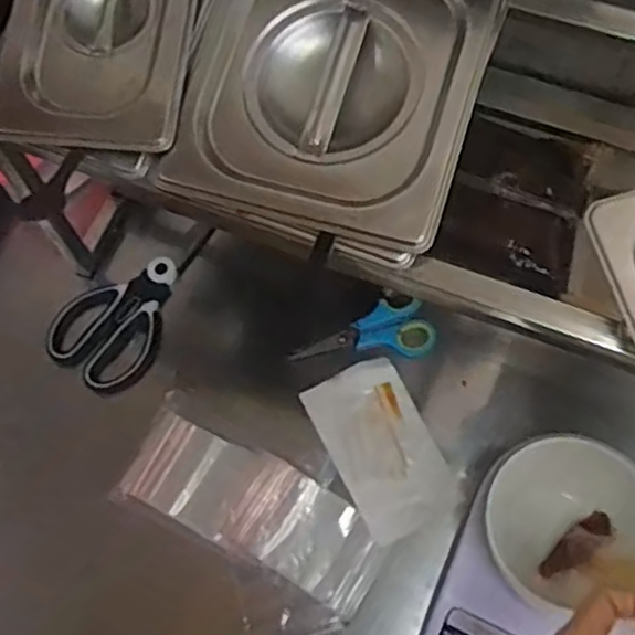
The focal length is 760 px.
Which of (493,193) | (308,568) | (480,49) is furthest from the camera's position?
(493,193)

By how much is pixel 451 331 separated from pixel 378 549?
0.25 meters

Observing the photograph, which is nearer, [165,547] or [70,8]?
[70,8]

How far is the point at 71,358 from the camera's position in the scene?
651 millimetres

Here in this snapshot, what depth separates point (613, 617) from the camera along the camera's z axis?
396 millimetres

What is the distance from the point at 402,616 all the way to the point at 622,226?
31.9 cm

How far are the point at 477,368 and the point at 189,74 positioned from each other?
1.401ft

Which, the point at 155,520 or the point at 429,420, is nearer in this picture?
the point at 155,520

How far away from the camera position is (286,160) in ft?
1.40

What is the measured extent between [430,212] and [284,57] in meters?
0.13

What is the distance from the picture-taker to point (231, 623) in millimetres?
562

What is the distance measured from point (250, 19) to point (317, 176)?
10.8 cm

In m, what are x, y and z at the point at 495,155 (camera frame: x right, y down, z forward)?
(0.148, -0.135, 0.629)

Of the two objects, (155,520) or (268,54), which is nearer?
(268,54)

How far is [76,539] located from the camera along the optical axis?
59.8 cm

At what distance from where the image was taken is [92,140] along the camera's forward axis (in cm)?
43.2

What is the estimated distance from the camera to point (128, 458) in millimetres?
603

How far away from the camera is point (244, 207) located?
0.43 metres

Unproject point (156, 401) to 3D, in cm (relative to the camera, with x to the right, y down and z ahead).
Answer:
(-12.7, 6.6, 60.5)

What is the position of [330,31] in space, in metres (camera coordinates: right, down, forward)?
(0.008, -0.167, 0.441)

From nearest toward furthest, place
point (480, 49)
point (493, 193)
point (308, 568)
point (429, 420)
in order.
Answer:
point (480, 49), point (308, 568), point (493, 193), point (429, 420)

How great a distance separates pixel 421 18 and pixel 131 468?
0.39 m

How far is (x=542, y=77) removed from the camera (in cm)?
68.4
